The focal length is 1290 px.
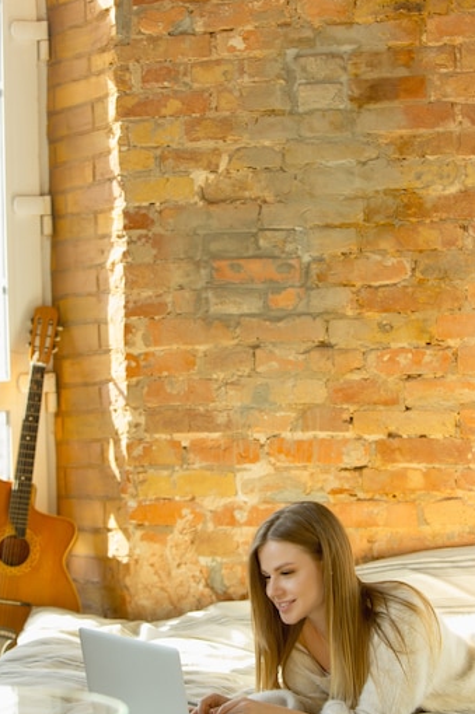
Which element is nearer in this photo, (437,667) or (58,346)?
(437,667)

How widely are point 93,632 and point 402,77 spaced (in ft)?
7.49

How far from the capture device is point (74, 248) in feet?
14.5

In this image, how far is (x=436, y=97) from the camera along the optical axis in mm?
4159

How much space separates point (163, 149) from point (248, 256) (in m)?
0.45

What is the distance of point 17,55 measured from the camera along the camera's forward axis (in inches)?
177

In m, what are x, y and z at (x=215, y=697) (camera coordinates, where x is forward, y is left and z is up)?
(2.71, 0.05, -0.72)

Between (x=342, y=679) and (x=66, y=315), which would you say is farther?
(x=66, y=315)

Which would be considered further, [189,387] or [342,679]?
[189,387]

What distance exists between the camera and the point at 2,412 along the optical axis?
4.48 meters

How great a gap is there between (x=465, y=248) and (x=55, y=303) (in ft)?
4.65

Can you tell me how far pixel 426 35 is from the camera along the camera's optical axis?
4.16 metres

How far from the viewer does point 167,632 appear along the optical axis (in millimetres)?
3790

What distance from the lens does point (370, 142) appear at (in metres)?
4.15

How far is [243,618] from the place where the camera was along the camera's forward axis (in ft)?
12.7

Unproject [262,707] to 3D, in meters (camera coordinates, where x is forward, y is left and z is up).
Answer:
(2.62, -0.05, -0.72)

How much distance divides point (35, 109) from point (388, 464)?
1.73 meters

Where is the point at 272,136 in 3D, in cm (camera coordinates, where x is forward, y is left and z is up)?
(416, -11, 71)

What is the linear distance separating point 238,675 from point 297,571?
60cm

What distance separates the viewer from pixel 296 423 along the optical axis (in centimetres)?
416

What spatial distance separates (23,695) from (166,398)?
2.45 metres
